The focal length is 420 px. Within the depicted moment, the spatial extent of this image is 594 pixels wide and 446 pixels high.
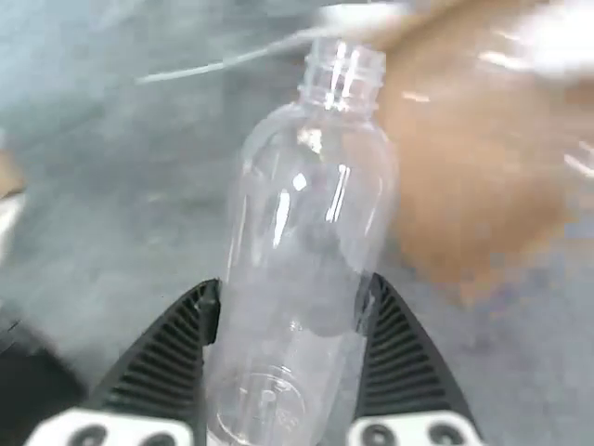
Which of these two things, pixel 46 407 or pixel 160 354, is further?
pixel 46 407

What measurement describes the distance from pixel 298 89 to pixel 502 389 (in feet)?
0.807

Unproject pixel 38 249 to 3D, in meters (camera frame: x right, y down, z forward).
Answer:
(-0.162, 0.016, 0.255)

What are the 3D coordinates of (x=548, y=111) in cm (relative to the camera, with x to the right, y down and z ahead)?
(16.1, -7.4, 27.9)

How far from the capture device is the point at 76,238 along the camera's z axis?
0.257 meters

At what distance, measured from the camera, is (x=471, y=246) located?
284 mm

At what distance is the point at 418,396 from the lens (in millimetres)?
88

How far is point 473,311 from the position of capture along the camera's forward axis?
28.6cm

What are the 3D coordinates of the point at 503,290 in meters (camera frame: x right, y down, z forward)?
(0.135, 0.045, 0.287)

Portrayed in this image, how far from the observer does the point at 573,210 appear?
0.289 metres

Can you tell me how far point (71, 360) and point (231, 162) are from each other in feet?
0.522

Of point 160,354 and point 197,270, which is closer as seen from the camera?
point 160,354

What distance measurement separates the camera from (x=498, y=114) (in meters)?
0.276

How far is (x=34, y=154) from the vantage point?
9.90 inches

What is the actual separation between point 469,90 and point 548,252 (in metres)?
0.123

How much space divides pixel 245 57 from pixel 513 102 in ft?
0.577

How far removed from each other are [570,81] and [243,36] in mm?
214

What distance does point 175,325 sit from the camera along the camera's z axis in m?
0.106

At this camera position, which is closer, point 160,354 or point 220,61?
point 160,354

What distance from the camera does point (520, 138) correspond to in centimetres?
27.9
